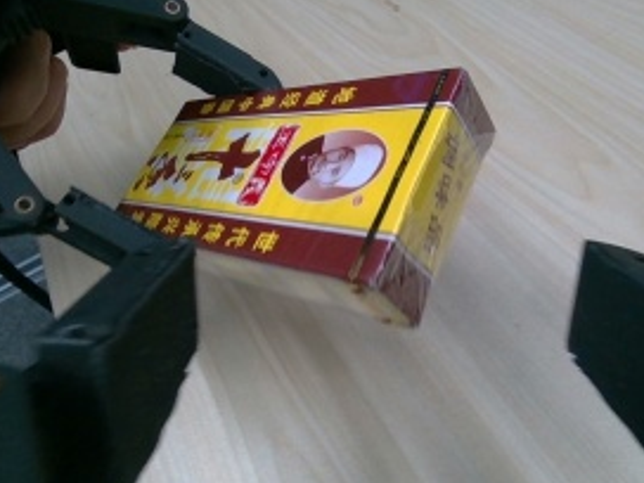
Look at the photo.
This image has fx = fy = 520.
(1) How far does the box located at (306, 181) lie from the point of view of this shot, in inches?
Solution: 5.2 in
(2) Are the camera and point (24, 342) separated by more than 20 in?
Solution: Yes
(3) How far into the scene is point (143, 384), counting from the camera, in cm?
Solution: 7.3 cm
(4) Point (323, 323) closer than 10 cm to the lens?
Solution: No
